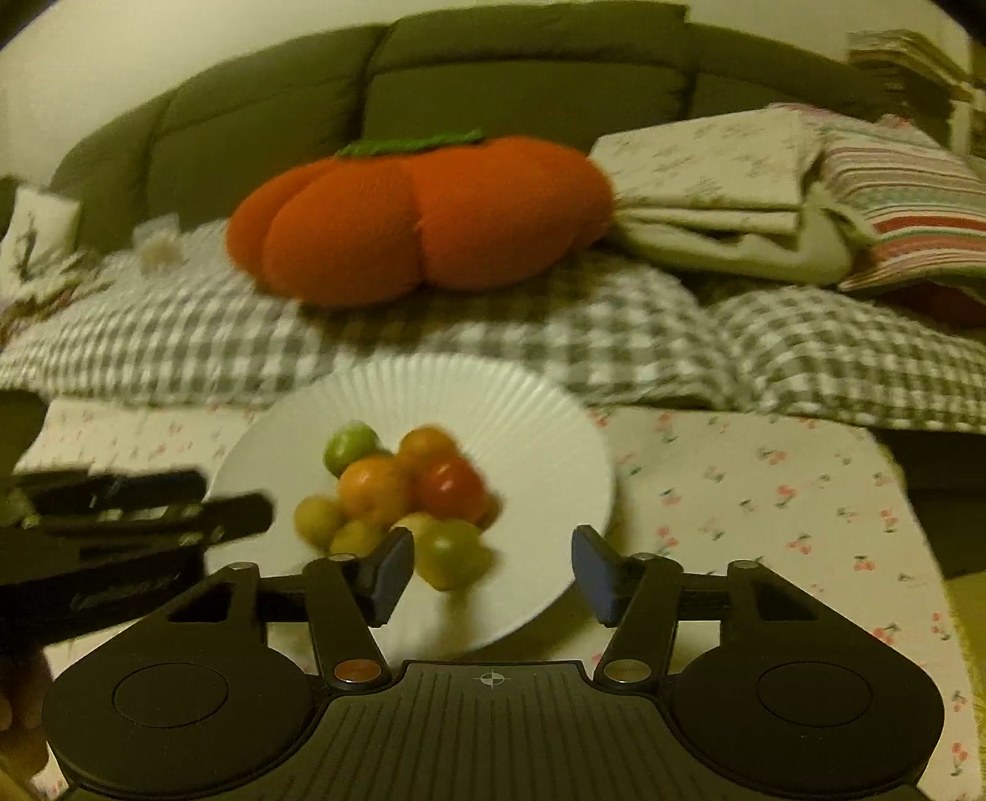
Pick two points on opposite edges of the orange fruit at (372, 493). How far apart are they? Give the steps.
Actual size ≈ 3.7 cm
Edge pixels: (345, 514), (404, 470)
Size in pixels = sqrt((404 - 345)^2 + (514 - 470)^2) = 74 px
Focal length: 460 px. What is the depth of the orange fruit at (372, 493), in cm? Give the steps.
Distance from the camera = focal length * actual size / size in pixels = 460 * 3.7 / 74 = 23.0 cm
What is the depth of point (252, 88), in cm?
66.7
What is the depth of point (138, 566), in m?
0.096
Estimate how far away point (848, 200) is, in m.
0.345
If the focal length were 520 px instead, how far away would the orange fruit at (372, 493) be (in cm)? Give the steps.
Distance from the camera = focal length * actual size / size in pixels = 520 * 3.7 / 74 = 26.0 cm
